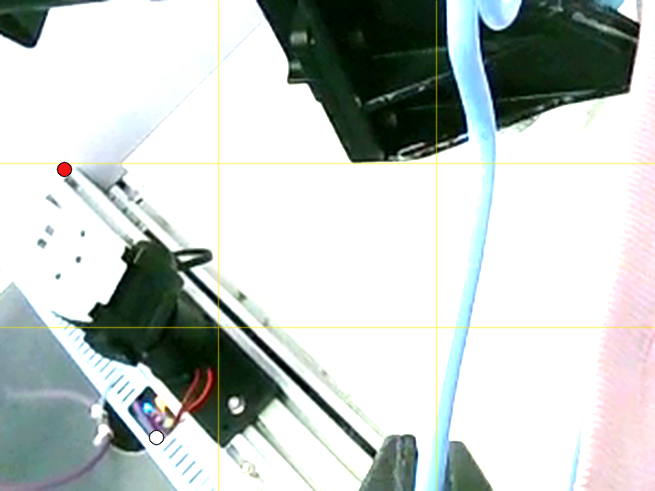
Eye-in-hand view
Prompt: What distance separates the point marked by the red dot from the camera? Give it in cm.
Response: 98.8 cm.

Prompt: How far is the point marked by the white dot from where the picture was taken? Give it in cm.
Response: 75.1 cm.

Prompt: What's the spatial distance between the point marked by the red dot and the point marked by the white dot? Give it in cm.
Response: 36.7 cm.

